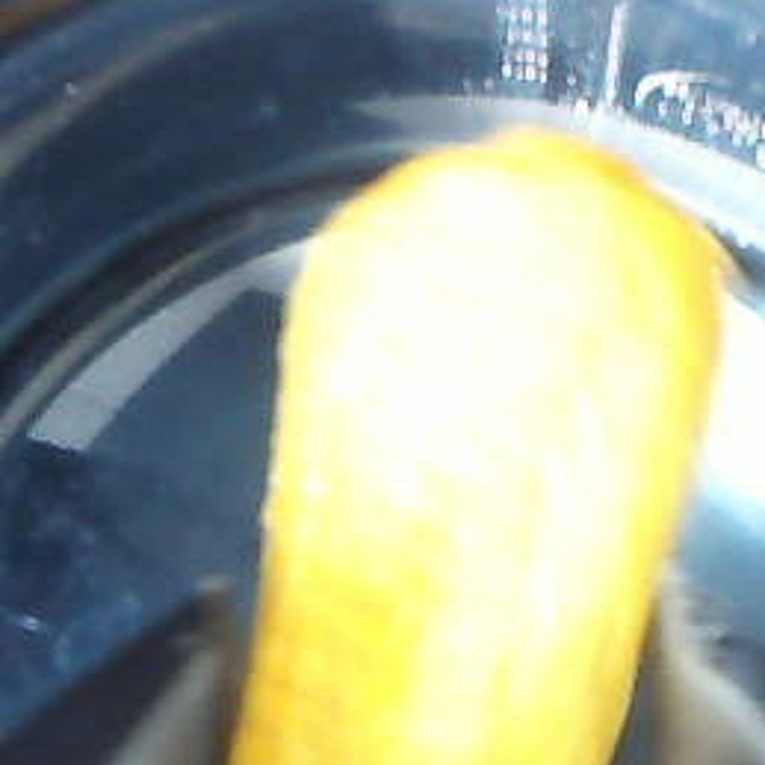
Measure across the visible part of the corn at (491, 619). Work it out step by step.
Real size ≈ 3.3 cm
Endpoints: (260, 590), (644, 639)
Size in pixels = sqrt((644 - 260)^2 + (639 - 590)^2) = 387 px
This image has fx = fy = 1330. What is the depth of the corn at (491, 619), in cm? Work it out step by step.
Distance from the camera = focal length * real size / size in pixels = 1330 * 3.3 / 387 = 11.3 cm
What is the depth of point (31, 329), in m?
0.16
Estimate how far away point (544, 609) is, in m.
0.11
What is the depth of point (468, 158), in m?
0.12
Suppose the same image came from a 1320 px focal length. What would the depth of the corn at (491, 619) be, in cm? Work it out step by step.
Distance from the camera = focal length * real size / size in pixels = 1320 * 3.3 / 387 = 11.3 cm
